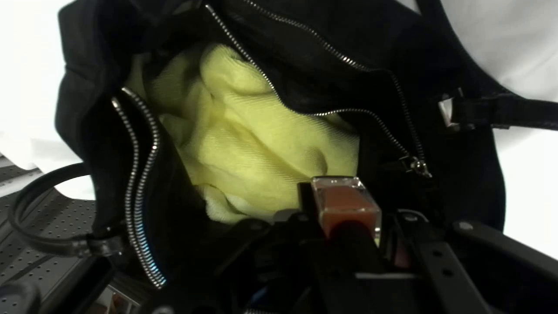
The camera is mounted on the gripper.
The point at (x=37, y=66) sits 0.315 meters from the camera.
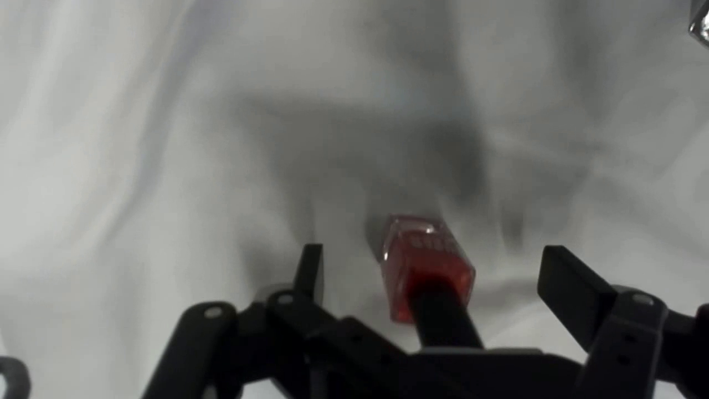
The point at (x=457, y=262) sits 0.141 meters from the camera.
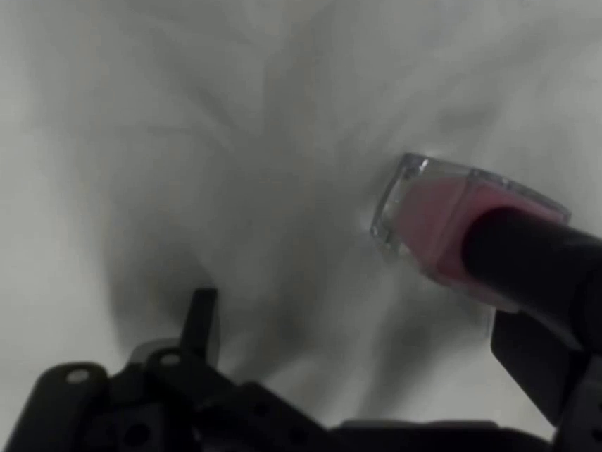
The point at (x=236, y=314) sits 0.160 meters from the camera.
